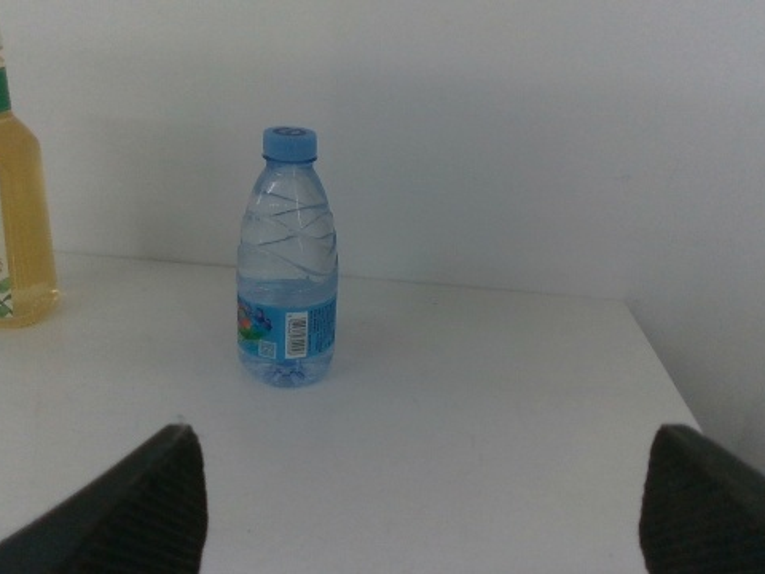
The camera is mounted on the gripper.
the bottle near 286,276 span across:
62 mm.
